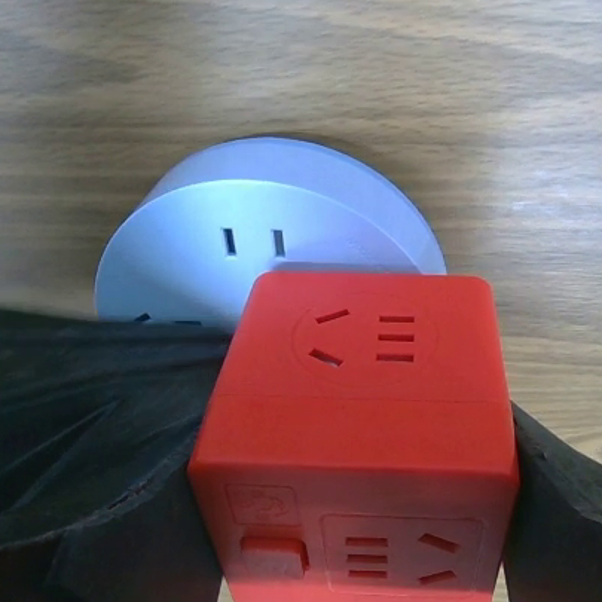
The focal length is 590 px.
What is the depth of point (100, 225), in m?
0.18
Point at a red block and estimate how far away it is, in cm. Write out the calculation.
Pixel: (355, 473)
Opposite edges: (197, 440), (514, 451)
Apparent span = √((514 − 197)² + (451 − 440)²) = 317 px
Real span ≈ 5.7 cm
Depth = focal length × real span / apparent span = 590 × 5.7 / 317 = 10.6 cm
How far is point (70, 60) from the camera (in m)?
0.16
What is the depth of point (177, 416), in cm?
14.6
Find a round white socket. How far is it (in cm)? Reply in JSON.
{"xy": [250, 207], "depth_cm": 14.2}
